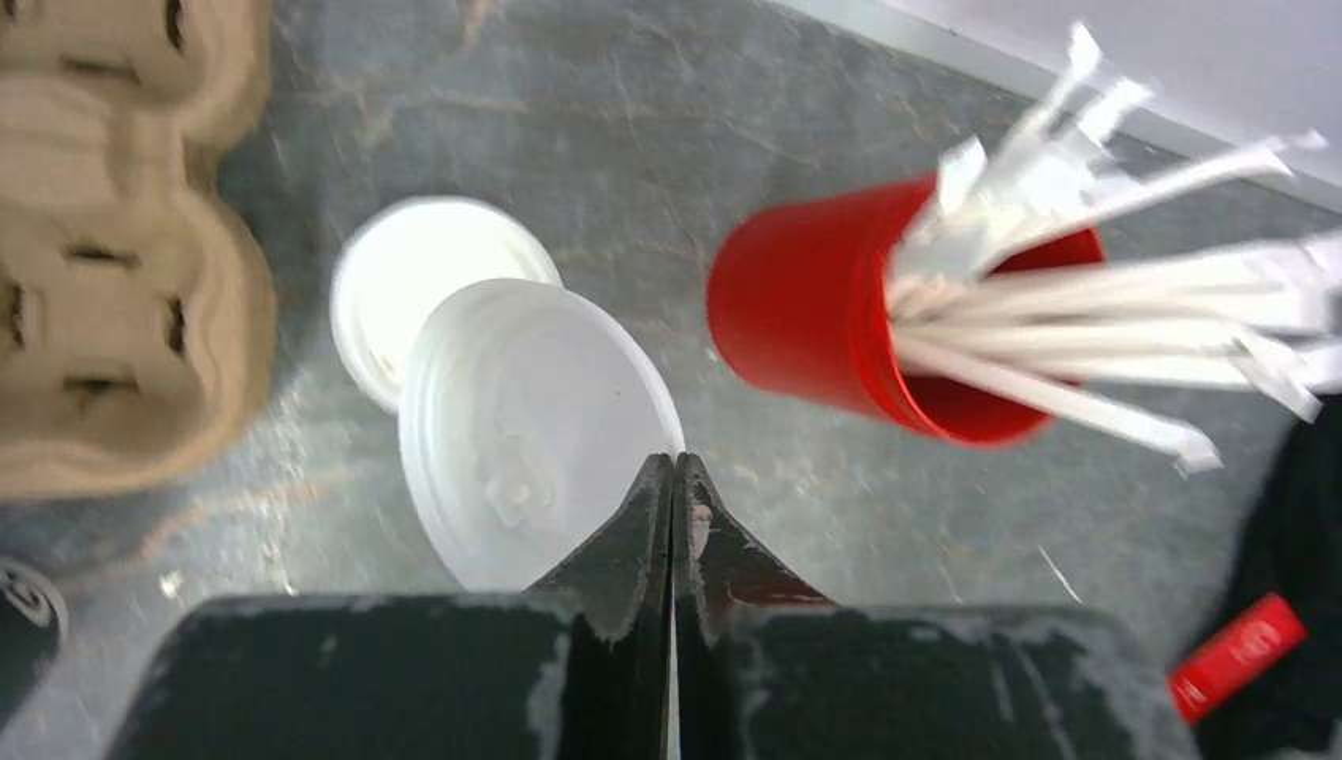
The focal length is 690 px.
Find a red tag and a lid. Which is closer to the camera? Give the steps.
Red tag: pixel (1265, 632), depth: about 55.4 cm
Lid: pixel (440, 244), depth: about 27.3 cm
Compare the depths: 27.3 < 55.4
Closer to the camera: lid
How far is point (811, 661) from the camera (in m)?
0.032
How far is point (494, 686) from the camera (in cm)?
3.1
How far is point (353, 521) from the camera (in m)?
0.319
